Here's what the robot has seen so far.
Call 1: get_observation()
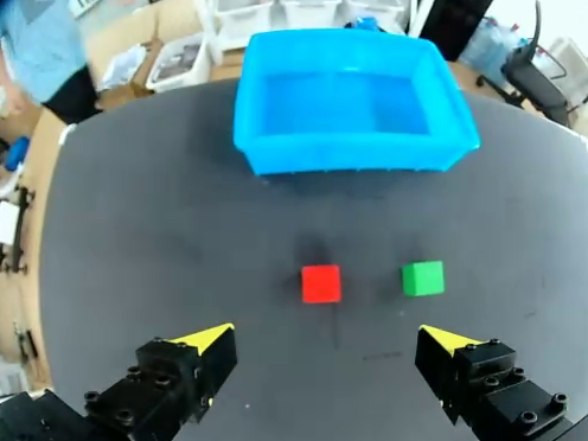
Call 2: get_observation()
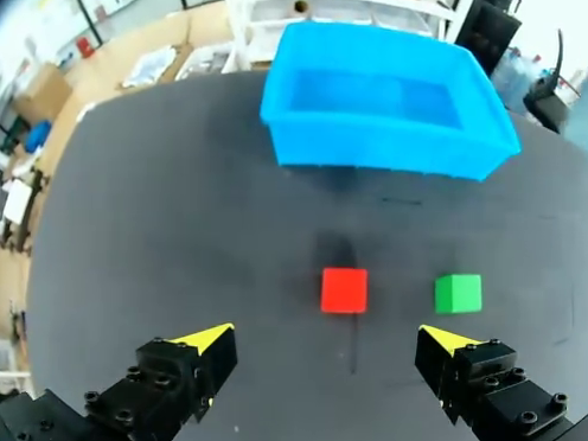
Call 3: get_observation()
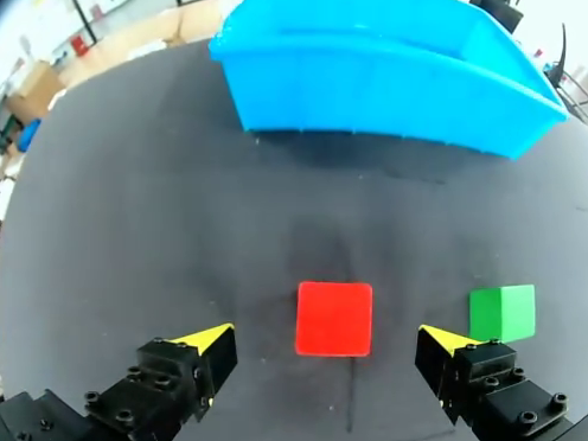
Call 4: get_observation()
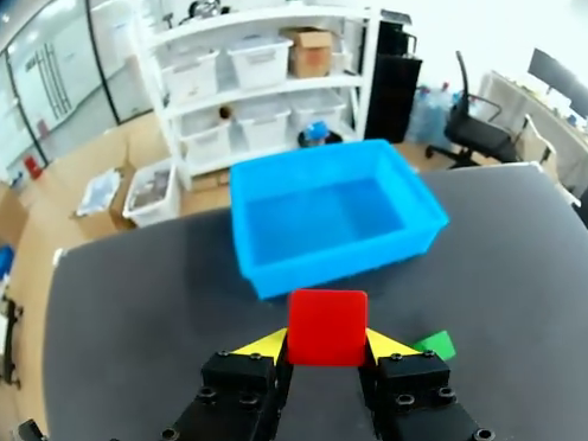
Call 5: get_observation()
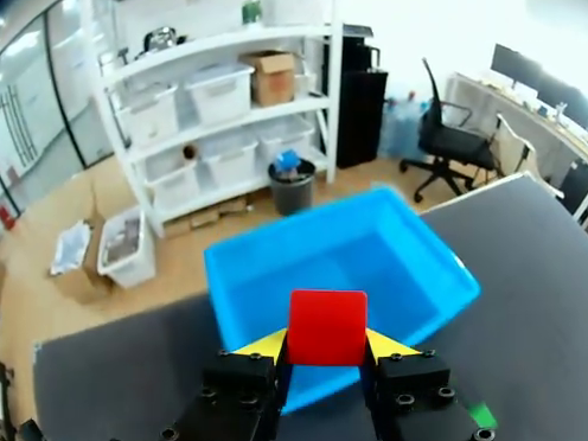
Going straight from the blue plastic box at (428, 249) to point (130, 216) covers 155.4 cm.
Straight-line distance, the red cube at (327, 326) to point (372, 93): 159.0 cm.
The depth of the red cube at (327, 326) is 9.4 cm.
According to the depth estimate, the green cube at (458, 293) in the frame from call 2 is 15.5 cm from the camera.
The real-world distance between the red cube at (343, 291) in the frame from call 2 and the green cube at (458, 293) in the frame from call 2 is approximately 9.1 cm.
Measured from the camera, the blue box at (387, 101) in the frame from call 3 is 12.5 cm away.
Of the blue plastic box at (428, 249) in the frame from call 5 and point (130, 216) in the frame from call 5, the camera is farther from point (130, 216) in the frame from call 5.
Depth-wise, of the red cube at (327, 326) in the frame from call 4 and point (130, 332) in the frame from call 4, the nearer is the red cube at (327, 326) in the frame from call 4.
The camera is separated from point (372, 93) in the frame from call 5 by 136.2 cm.
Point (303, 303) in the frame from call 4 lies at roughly 9.7 cm from the camera.
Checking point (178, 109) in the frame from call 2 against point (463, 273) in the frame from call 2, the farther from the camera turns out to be point (178, 109) in the frame from call 2.
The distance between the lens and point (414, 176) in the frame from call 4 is 29.0 cm.
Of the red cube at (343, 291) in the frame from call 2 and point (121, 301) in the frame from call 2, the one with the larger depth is point (121, 301) in the frame from call 2.
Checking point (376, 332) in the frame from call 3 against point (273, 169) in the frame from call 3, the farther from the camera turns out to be point (273, 169) in the frame from call 3.
